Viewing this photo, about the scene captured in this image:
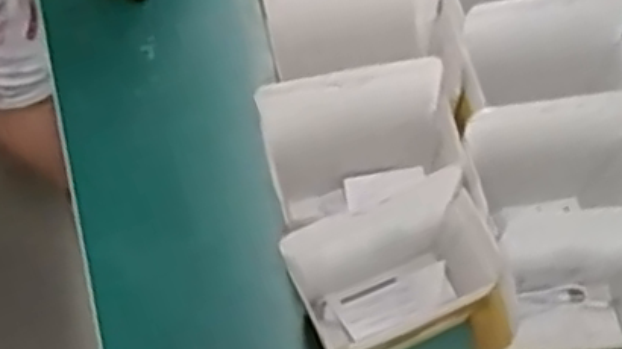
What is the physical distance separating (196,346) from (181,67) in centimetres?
24.8

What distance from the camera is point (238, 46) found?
817 mm

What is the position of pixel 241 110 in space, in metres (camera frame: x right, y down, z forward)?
(-0.060, -0.056, 0.794)

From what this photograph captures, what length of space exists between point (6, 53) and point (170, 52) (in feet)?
0.974

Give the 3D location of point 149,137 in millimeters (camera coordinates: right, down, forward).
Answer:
(-141, -32, 793)

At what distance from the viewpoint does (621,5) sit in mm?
573

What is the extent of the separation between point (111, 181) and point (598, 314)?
0.425m

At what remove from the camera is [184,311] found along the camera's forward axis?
0.763m

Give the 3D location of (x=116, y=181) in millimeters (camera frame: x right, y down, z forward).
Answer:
(-169, 6, 789)

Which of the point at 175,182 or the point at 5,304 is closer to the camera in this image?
the point at 175,182

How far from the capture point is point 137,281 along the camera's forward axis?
30.47 inches

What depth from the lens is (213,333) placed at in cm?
75.4

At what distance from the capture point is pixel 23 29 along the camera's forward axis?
3.336 feet

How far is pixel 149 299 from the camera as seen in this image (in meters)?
0.768

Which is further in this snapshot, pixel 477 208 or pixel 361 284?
pixel 361 284

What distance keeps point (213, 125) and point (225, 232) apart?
96 millimetres

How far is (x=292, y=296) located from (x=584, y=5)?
0.342 metres

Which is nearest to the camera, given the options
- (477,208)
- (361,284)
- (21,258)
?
(477,208)

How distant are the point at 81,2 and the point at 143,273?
251mm

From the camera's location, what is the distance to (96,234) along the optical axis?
2.569 ft

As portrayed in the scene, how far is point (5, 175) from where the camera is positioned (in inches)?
80.97

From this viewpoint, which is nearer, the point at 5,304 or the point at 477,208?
the point at 477,208

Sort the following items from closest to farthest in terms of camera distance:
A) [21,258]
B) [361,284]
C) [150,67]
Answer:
[361,284], [150,67], [21,258]
